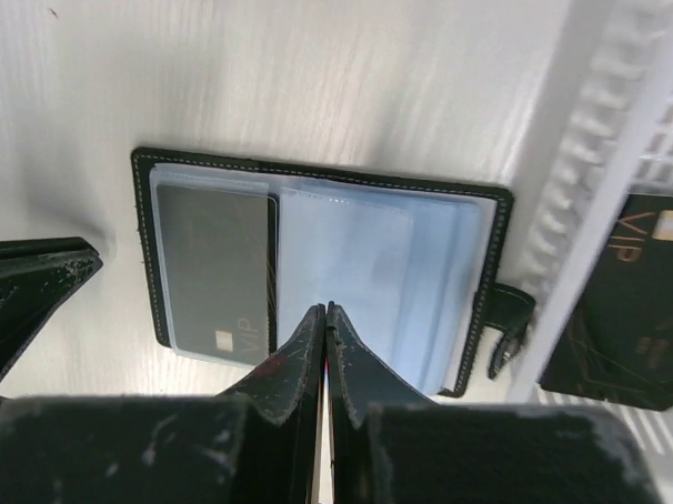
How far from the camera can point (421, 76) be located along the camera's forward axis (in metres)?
0.153

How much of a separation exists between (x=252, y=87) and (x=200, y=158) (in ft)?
0.119

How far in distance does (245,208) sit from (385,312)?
0.247ft

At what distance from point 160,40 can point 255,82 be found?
0.131 ft

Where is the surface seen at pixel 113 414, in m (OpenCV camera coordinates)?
(-0.017, 0.012, 0.033)

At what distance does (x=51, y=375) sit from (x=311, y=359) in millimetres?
240

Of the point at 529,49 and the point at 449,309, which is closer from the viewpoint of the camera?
the point at 529,49

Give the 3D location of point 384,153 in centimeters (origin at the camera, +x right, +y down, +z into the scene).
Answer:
(1.9, -3.8, 16.7)

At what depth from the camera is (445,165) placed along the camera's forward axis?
165mm

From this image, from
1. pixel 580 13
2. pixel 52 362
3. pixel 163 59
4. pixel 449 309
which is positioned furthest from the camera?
pixel 52 362

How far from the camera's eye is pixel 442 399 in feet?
0.685

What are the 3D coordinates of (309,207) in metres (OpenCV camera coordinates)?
(-0.011, -0.018, 0.174)

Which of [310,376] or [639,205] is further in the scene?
[639,205]

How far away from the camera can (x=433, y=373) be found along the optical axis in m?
0.204

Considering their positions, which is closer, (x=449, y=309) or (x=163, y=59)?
(x=163, y=59)

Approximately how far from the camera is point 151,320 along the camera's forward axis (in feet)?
0.739

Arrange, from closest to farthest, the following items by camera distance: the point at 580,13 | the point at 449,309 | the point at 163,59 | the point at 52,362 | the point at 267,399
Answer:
the point at 267,399 → the point at 580,13 → the point at 163,59 → the point at 449,309 → the point at 52,362

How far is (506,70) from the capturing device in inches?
5.81

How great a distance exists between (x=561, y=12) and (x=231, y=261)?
152mm

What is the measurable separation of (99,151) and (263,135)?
77 mm

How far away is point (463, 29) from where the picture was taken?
0.475ft

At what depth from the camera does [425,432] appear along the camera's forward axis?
32 millimetres

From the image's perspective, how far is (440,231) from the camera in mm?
173
